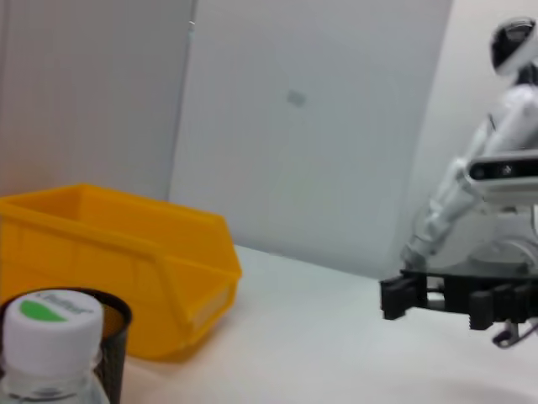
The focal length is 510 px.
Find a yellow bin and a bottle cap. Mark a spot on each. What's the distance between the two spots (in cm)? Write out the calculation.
Yellow bin: pixel (127, 262), depth ≈ 45.1 cm
Bottle cap: pixel (50, 319), depth ≈ 17.3 cm
Offset in the image plane ≈ 5.0 cm
Depth offset = 45.1 - 17.3 = 27.8 cm
Distance = √(offset in the image plane² + depth offset²) = √(5.0² + 27.8²) = 28.2 cm
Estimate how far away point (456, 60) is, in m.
2.323
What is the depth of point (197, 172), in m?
0.891
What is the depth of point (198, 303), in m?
0.476
